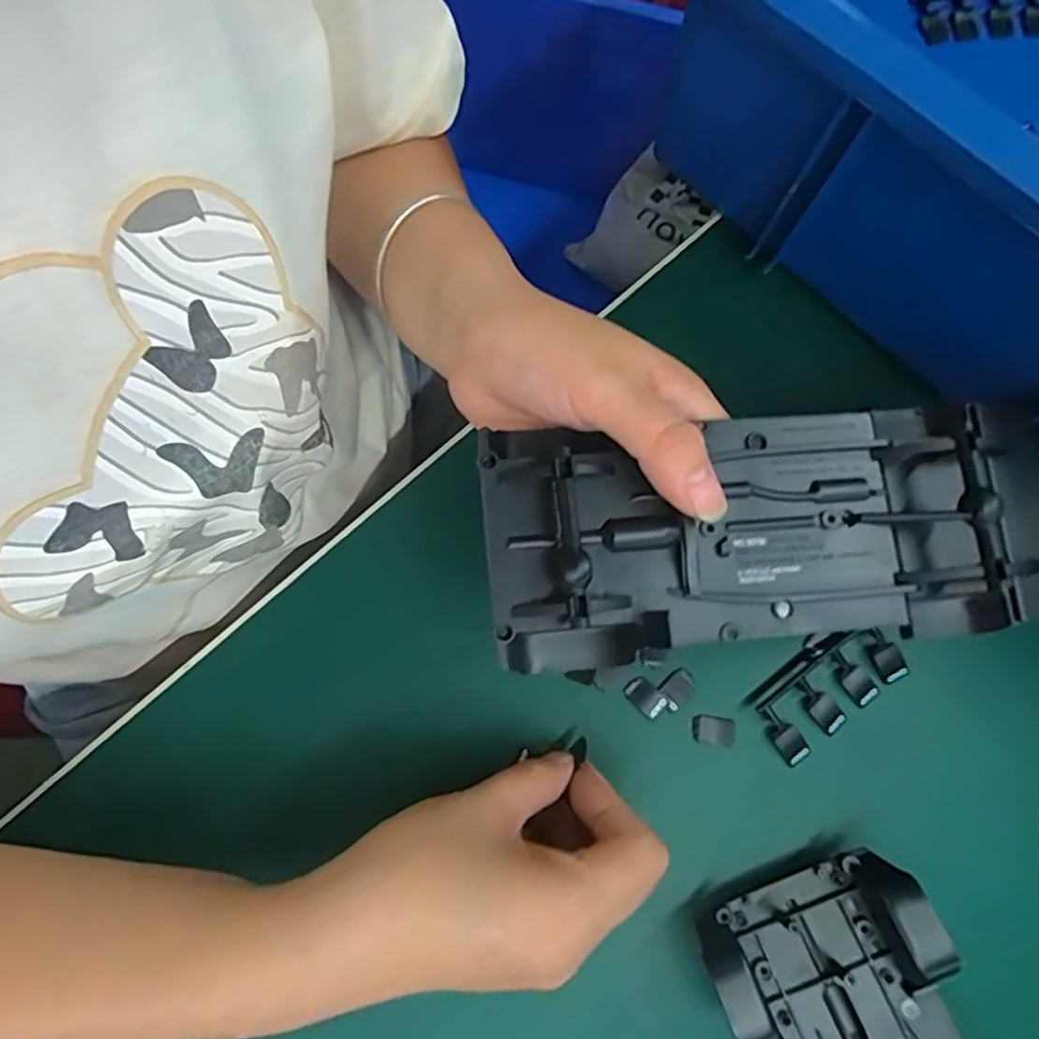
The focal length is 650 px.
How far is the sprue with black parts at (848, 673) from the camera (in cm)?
26.5
